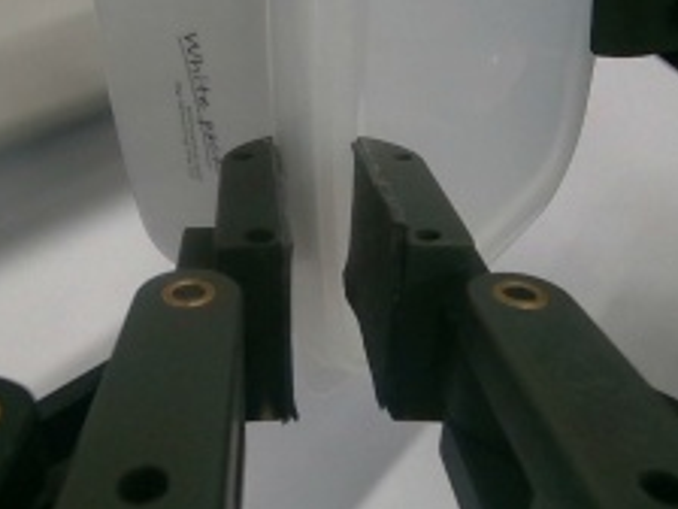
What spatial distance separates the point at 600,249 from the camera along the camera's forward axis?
354 millimetres

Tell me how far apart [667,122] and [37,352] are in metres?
0.431

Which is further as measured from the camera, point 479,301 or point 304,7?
point 304,7

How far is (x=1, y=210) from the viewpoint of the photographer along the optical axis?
0.745 feet

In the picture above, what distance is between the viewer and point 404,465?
241 mm

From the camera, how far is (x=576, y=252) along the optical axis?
0.345 metres

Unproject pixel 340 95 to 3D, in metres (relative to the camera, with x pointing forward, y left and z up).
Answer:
(0.116, 0.000, 0.028)

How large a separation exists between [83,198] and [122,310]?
0.165ft

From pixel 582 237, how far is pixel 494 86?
0.616 ft

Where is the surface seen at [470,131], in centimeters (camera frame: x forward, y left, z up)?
(19.2, -3.7, 3.6)

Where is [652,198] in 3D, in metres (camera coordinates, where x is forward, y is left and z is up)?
(0.404, -0.183, 0.034)

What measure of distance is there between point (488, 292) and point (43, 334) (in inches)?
6.92

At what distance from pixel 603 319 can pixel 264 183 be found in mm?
267

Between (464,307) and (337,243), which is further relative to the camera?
(337,243)

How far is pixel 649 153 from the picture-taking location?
1.426 ft

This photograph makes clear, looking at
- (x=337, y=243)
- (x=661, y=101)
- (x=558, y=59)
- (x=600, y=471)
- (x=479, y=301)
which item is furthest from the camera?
(x=661, y=101)

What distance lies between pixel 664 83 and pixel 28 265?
18.28 inches

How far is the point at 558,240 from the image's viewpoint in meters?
0.344

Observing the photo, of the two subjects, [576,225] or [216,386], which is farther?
[576,225]

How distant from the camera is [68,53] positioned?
265mm

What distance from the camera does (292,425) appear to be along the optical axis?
23.1cm

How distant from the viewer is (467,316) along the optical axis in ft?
0.256

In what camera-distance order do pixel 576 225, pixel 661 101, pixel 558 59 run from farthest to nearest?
1. pixel 661 101
2. pixel 576 225
3. pixel 558 59
